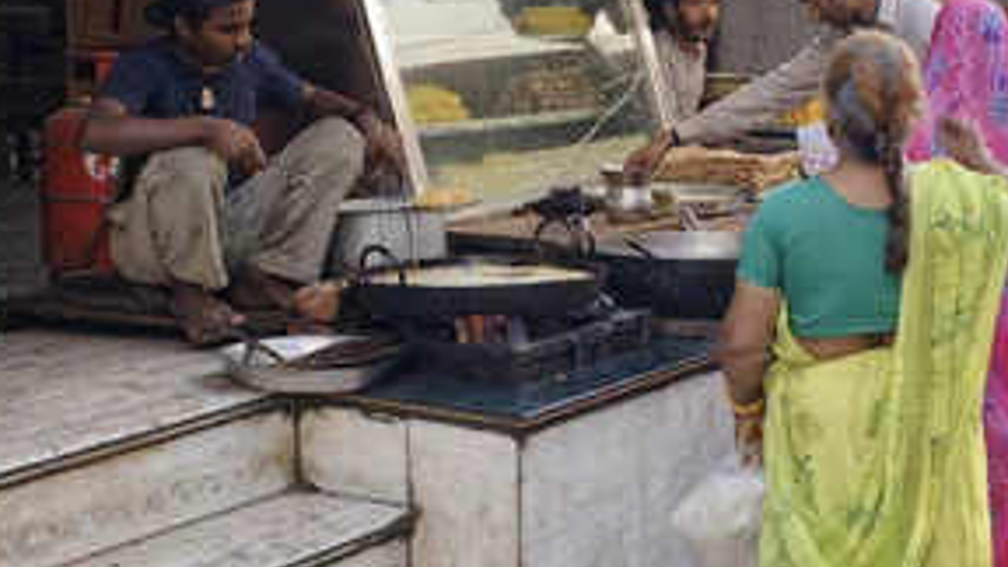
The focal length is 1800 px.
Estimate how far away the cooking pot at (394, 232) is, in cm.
559.8
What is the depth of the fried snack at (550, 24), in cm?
691.0
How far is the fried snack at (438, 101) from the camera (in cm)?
616.8
